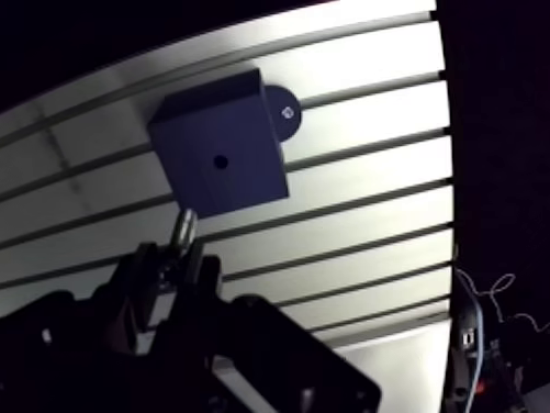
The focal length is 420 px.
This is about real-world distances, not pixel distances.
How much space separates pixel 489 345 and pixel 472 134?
1224 mm

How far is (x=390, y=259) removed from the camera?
0.407 meters

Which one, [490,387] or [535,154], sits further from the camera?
[490,387]

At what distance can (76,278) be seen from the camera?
40.0cm

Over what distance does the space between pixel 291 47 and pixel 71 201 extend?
234 mm

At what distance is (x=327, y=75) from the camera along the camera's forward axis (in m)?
0.310

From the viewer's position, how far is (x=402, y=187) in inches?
14.44

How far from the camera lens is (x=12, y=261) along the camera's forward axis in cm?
38.4

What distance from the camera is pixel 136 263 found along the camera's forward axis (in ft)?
0.496

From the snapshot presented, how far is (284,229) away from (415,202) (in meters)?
0.123

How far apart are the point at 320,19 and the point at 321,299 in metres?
0.274

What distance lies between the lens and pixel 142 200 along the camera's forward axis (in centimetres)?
36.2

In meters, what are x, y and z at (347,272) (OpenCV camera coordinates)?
(0.072, 0.066, 0.412)

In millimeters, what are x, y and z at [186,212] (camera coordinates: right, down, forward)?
(-43, 3, 202)

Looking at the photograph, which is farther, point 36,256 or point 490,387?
point 490,387

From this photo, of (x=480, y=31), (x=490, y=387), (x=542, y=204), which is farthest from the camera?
(x=490, y=387)

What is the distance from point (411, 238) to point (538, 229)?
1.654 m

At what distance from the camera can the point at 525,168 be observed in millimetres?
1497

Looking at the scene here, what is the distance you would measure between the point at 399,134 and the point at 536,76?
4.492ft

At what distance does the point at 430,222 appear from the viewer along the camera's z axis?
38.5 centimetres

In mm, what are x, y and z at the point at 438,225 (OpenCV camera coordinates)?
(162, 18, 395)

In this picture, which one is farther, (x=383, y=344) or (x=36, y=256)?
(x=383, y=344)

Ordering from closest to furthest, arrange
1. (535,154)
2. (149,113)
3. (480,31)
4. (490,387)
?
(149,113)
(480,31)
(535,154)
(490,387)
